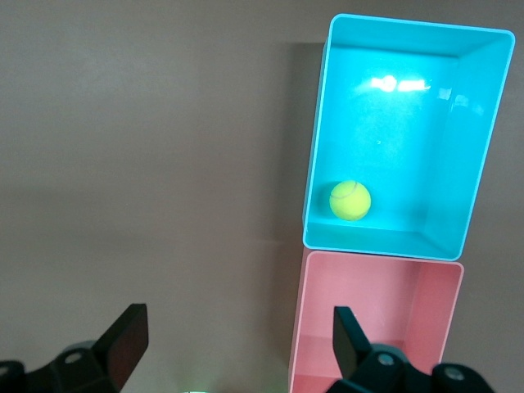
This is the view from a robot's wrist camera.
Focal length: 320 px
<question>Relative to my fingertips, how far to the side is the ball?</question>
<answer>149 mm right</answer>
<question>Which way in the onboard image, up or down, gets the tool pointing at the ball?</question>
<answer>up</answer>
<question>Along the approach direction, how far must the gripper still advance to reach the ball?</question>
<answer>338 mm</answer>
